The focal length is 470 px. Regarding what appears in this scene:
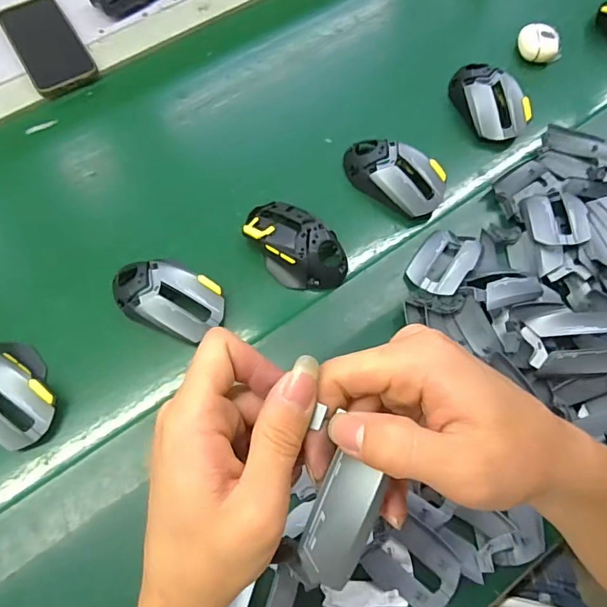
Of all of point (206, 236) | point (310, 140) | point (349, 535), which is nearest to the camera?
point (349, 535)

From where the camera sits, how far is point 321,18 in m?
0.638

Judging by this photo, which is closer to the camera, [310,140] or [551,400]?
[551,400]

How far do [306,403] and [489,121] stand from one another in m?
0.483

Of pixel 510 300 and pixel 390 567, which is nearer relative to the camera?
pixel 390 567

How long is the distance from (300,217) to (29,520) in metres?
0.372

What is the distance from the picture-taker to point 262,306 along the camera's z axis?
47.9 cm

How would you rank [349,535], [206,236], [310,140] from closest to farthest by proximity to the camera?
[349,535], [206,236], [310,140]

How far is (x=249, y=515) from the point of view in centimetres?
17.2

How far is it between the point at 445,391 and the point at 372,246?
1.128ft

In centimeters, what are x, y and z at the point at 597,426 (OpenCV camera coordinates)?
(26.9, 11.3, 44.0)

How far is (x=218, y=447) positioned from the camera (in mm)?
185

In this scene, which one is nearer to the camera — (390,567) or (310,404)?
(310,404)

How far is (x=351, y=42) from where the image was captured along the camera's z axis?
2.073 feet

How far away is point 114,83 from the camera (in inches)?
22.60

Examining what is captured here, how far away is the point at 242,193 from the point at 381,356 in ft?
1.231

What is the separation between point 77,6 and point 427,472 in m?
0.711

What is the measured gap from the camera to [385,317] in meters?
0.479

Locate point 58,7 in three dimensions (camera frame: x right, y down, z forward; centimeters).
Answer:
(-31.6, -38.2, 60.5)

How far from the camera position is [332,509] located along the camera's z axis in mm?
198

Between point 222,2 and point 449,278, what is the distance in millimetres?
478

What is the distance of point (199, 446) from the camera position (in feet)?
0.588

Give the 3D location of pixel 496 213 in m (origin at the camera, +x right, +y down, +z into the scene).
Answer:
(0.213, -0.099, 0.532)
